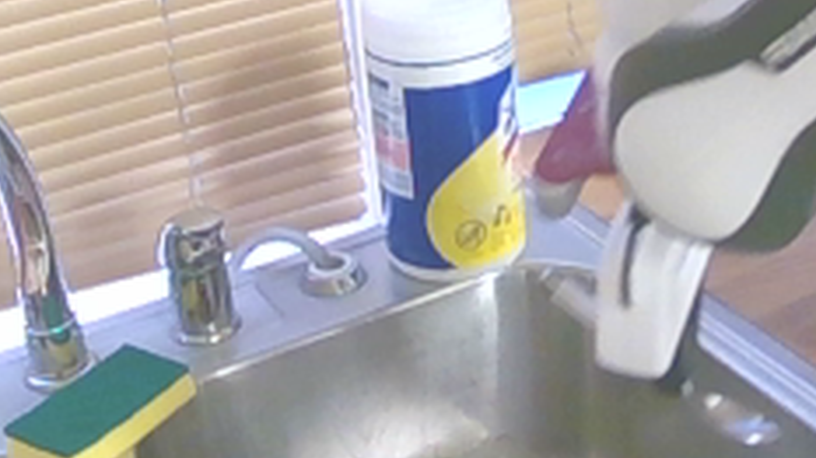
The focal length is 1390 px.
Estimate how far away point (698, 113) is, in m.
0.537
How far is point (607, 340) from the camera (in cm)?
68.6
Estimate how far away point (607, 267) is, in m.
0.671
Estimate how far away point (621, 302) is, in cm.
66.5
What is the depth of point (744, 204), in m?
0.540
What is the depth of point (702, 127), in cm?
53.7
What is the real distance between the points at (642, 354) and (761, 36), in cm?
22.9
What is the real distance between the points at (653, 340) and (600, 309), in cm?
3.0
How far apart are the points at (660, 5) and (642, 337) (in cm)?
16.6
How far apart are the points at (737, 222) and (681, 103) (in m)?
0.053
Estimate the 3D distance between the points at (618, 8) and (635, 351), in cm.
17.1
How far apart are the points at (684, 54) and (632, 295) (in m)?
0.170
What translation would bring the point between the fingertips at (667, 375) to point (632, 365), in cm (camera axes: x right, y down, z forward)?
-3.3, -3.6, -14.0
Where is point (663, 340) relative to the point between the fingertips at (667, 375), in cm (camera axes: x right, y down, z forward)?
-1.7, -4.8, -14.0
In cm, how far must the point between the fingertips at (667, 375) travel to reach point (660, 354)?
15.0
